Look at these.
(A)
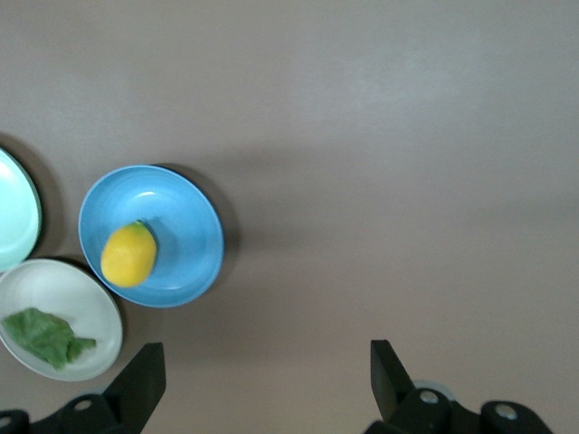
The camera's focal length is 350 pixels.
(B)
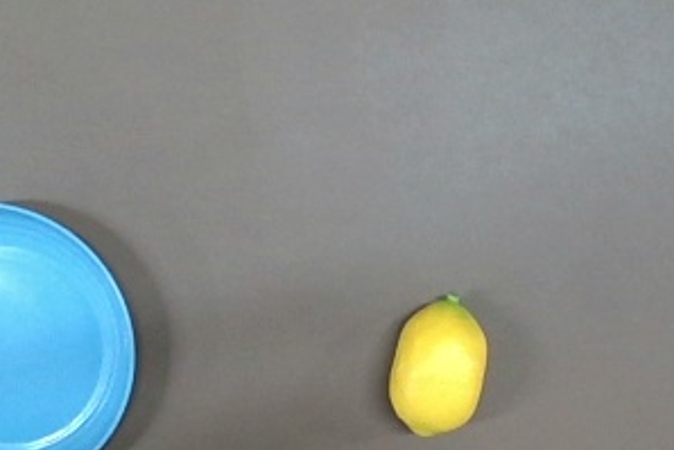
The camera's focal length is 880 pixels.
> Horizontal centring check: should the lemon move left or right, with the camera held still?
left
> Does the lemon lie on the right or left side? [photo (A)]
left
